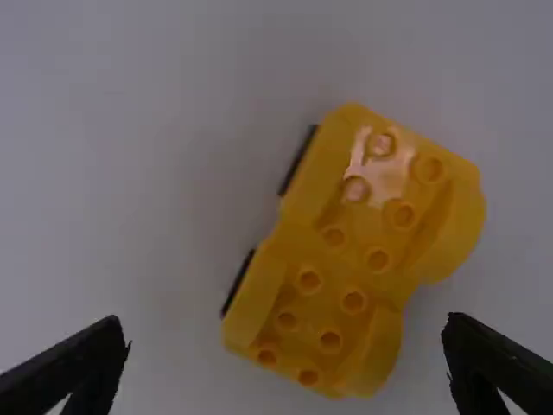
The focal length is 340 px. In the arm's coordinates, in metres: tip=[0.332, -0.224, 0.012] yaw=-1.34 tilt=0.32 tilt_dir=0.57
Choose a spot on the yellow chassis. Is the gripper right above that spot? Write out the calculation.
Yellow chassis: pixel (351, 252)
Going straight down, the gripper lands at: (290, 308)
Gap right in the image ≈ 0.019 m
Gap up in the image ≈ 0.019 m
Image right, in the arm's axes = (cos(yaw), sin(yaw)) = (cos(-1.34), sin(-1.34)) = (0.229, -0.973)
Image up, in the arm's axes = (-sin(yaw), cos(yaw)) = (0.973, 0.229)
Move = gap right × image right + gap up × image up = 0.019 × (0.229, -0.973) + 0.019 × (0.973, 0.229) = (0.023, -0.014) m
Goal = tip + move = (0.332, -0.224) + (0.023, -0.014) = (0.355, -0.238) m
Length of the move = √(0.023² + (-0.014)²) = 0.027 m
Lined up (within 0.02 m)? 0.027 ≥ 0.02, so no
